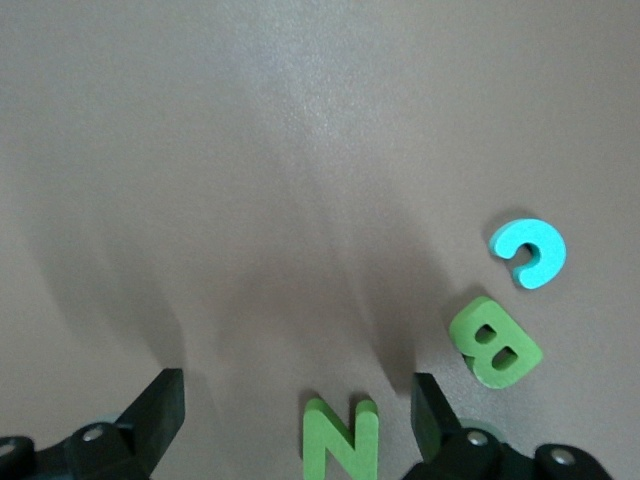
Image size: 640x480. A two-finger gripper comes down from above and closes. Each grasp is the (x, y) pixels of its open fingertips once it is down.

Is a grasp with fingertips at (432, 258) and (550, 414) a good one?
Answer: Yes

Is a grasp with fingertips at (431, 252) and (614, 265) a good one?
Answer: Yes

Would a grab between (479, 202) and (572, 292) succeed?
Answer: Yes

